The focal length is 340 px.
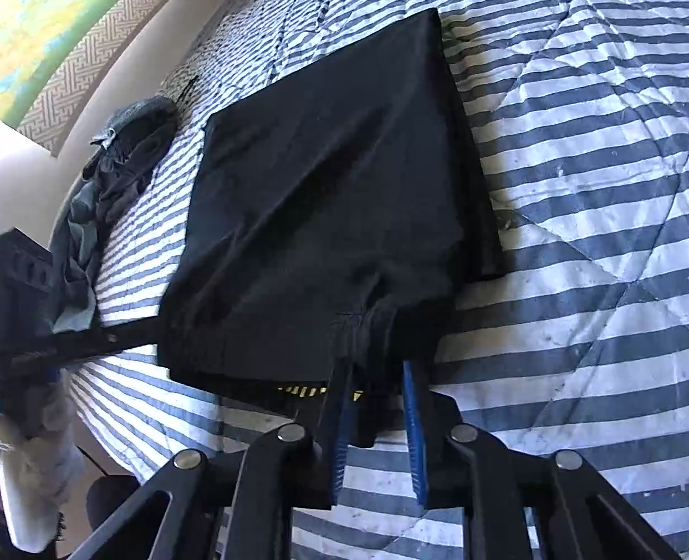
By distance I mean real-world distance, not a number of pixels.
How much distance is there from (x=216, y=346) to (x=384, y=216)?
11.9 centimetres

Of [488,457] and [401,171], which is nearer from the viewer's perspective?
[488,457]

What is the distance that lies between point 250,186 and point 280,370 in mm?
130

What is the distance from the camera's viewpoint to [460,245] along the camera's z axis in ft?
0.42

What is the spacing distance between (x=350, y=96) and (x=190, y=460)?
21.0 centimetres

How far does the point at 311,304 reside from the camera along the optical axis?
161 mm

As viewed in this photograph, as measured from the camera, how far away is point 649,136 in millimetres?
94

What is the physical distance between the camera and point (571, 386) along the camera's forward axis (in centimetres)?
9.7

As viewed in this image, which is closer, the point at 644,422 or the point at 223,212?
the point at 644,422

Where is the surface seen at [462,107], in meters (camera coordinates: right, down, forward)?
(0.061, -0.092, 0.157)

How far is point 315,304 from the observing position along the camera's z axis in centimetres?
16.0

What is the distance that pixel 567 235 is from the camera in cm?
11.3

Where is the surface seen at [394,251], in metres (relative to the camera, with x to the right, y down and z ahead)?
(0.021, -0.012, 0.144)

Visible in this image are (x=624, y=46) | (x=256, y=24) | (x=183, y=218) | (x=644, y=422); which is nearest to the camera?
(x=644, y=422)

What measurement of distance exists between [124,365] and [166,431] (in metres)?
0.15

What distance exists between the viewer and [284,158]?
0.22m

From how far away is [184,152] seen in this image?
0.41 meters

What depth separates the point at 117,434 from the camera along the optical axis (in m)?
0.32

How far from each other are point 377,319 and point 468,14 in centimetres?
22.7

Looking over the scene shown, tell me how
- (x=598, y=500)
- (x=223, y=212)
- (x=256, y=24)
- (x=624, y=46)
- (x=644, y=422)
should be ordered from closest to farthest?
(x=598, y=500) < (x=644, y=422) < (x=624, y=46) < (x=223, y=212) < (x=256, y=24)

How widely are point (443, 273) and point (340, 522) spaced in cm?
12.5

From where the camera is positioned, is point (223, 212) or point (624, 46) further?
point (223, 212)

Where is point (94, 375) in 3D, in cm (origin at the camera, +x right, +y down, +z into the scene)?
(-41.4, 15.5, 43.1)
